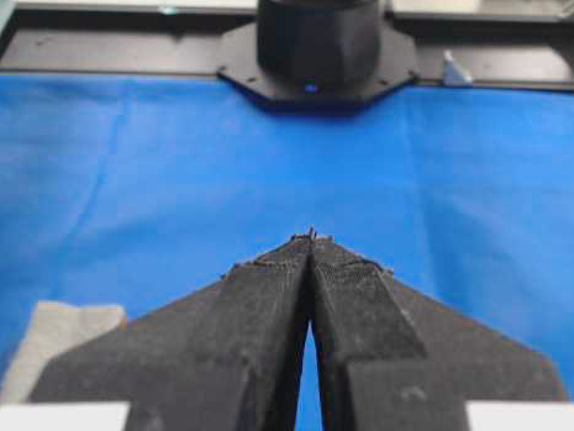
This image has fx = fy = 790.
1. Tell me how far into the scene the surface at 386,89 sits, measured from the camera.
74.2 centimetres
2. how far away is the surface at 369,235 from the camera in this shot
58.7 centimetres
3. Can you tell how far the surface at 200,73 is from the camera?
78.8 centimetres
